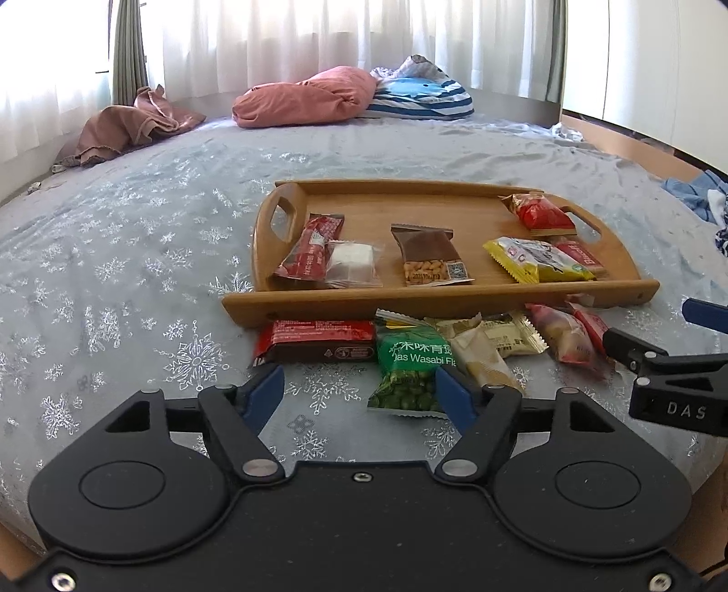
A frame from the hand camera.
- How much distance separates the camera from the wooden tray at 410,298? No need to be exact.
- About 0.21 m.
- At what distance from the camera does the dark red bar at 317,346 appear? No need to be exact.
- About 0.19 m.
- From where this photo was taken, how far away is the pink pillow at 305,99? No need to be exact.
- About 1.00 m.
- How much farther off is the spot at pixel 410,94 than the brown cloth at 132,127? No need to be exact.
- About 0.30 m.
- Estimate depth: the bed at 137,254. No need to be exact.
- About 0.29 m.
